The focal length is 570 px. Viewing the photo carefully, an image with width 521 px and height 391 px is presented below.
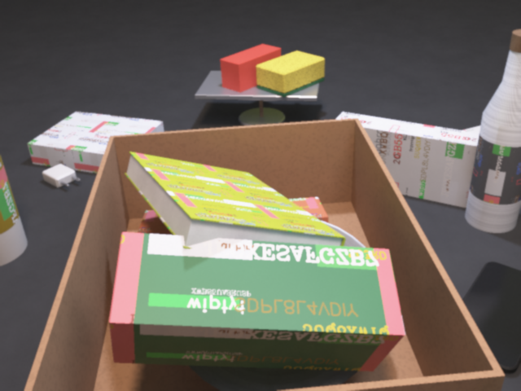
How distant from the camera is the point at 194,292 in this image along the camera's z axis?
39.4 cm

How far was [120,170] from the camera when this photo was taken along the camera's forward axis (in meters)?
0.699

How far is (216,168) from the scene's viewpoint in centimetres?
62.0

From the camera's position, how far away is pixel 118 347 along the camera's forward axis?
40.4cm

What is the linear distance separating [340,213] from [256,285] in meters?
0.344

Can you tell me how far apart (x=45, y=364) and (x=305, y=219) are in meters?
0.235

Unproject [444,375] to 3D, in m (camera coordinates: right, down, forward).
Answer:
(0.114, 0.112, 0.355)

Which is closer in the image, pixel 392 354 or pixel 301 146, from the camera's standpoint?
pixel 392 354

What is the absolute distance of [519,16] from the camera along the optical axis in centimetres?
149.6

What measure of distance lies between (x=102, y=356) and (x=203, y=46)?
0.988 m

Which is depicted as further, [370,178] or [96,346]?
[370,178]

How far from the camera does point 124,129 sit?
896 mm

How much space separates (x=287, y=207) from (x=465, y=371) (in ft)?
0.673

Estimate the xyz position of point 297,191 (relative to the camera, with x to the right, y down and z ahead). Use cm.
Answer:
(4.8, -0.6, 73.6)

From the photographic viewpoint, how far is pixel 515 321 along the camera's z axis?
1.792 ft

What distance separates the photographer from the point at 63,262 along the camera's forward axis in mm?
668

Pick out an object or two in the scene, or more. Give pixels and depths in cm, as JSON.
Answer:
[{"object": "block", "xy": [245, 67], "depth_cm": 91.1}, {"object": "phone", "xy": [498, 312], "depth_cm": 55.8}]
